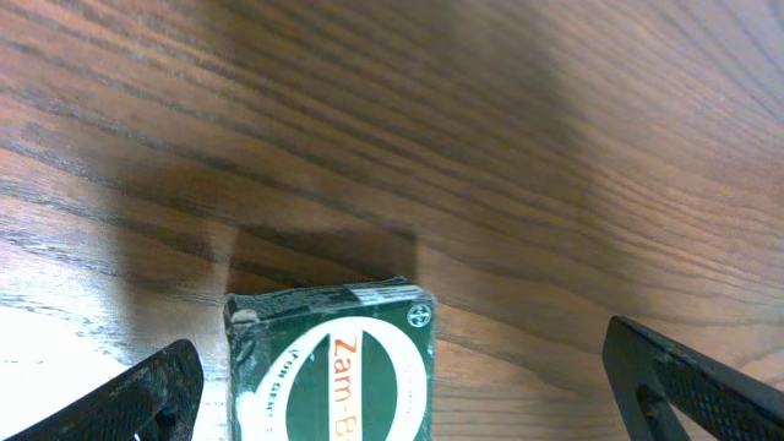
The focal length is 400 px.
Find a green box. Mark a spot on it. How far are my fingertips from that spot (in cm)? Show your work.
Where the fingertips would meet: at (387, 364), depth ≈ 9.5 cm
Green box: at (333, 343), depth ≈ 10.6 cm
Ahead = object depth − fingertip depth = 10.6 − 9.5 = 1.1 cm
Right of the fingertips ≈ -1.4 cm
Down from the fingertips ≈ -0.1 cm
Straight-line distance = √(ahead² + right² + down²) = √(1.1² + (-1.4)² + (-0.1)²) = 1.8 cm
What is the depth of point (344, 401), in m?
0.109
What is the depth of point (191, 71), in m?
0.116
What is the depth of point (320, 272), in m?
0.138
